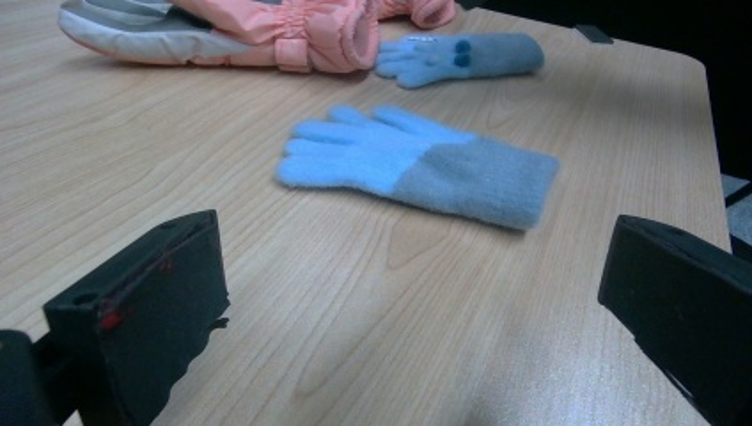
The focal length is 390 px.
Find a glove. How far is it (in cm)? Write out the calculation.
Pixel: (392, 155)
Endpoints: (294, 137), (550, 185)
Size in pixels = sqrt((550 - 294)^2 + (185 - 137)^2) = 260 px
True size ≈ 13.1 cm
Distance = focal length * true size / size in pixels = 390 * 13.1 / 260 = 19.6 cm
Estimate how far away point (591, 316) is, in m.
0.14
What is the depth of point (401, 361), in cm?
12.7
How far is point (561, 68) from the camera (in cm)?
31.6
